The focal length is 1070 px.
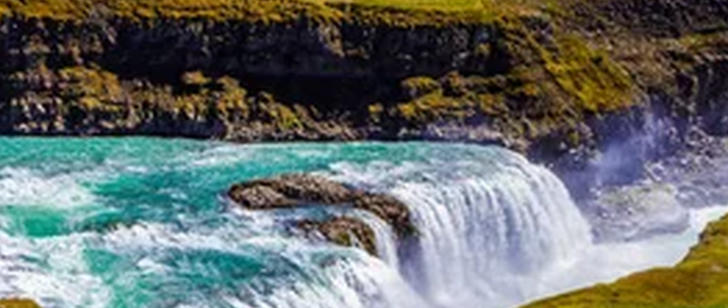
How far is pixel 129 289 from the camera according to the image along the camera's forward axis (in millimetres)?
58312

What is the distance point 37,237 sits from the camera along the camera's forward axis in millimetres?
64481

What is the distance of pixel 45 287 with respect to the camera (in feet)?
189

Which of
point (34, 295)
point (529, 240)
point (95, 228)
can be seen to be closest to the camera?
point (34, 295)

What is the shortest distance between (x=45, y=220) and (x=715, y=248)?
4556cm

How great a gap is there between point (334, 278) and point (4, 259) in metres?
18.2

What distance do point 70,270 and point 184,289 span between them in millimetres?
6745

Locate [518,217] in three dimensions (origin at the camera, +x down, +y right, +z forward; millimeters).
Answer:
(4698, 11318, 77794)

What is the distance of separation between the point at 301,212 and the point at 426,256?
8835 millimetres

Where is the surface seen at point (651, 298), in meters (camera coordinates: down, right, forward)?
(9.04, 17.96, 65.69)

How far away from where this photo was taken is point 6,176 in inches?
3037

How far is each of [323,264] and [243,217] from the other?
929cm

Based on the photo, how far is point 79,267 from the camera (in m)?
60.7

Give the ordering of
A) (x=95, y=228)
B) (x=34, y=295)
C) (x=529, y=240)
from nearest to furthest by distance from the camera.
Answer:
(x=34, y=295), (x=95, y=228), (x=529, y=240)

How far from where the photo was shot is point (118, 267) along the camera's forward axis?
61228mm

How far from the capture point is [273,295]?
2311 inches

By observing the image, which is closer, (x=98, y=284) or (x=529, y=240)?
(x=98, y=284)

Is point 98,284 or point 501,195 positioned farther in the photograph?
point 501,195

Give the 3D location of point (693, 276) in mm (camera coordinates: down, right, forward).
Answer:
(8129, 21845, 69609)

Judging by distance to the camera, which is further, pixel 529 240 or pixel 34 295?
pixel 529 240

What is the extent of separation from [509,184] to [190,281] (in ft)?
92.1

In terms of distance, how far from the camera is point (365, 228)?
68.6 metres

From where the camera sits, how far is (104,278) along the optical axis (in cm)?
5953
